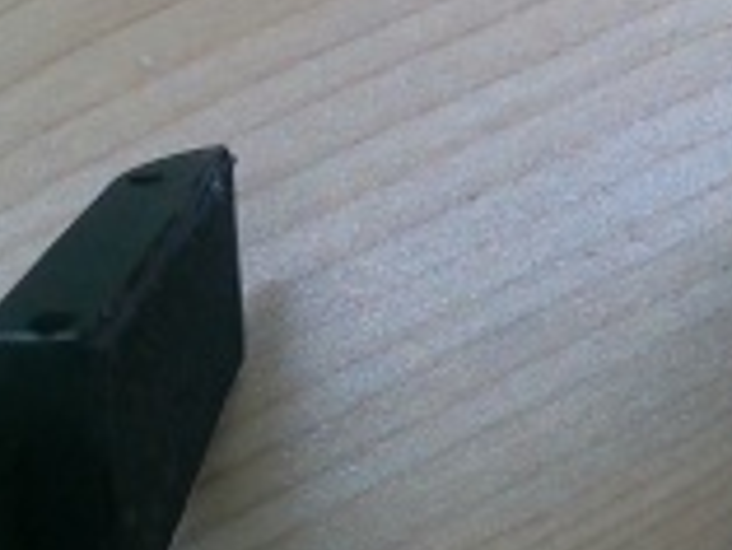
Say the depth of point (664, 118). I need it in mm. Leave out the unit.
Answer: 118
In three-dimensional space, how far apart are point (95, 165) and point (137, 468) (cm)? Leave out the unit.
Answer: 5.7
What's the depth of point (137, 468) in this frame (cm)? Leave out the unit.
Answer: 7.1
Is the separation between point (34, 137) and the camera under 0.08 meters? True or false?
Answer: false
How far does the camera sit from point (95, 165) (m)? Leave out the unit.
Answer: 0.120
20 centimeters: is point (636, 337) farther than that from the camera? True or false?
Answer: false
